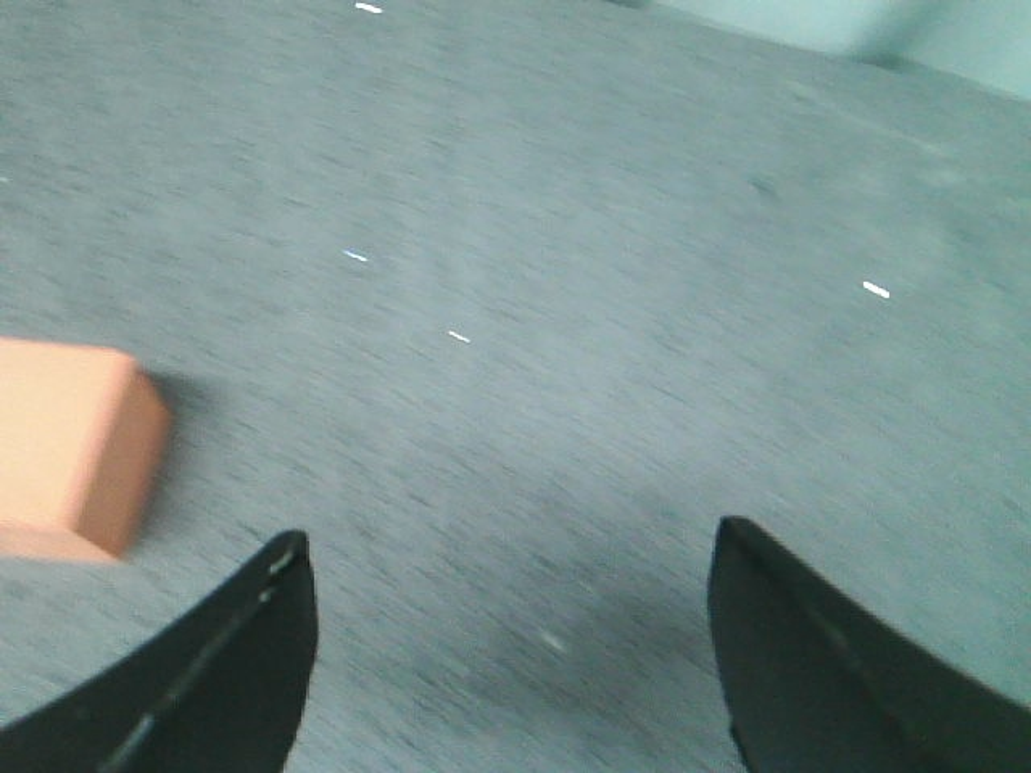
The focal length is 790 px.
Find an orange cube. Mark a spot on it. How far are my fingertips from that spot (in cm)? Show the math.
Where the fingertips would meet: pixel (530, 585), depth ≈ 11.7 cm
Orange cube: pixel (84, 419), depth ≈ 25.9 cm
Forward = object depth - fingertip depth = 25.9 - 11.7 = 14.2 cm
Right of the fingertips ≈ -14.1 cm
Down from the fingertips ≈ -1.5 cm
Total distance = √(forward² + right² + down²) = √(14.2² + (-14.1)² + (-1.5)²) = 20.1 cm
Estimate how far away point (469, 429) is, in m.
0.347
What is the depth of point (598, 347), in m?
0.377
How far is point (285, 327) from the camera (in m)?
0.353
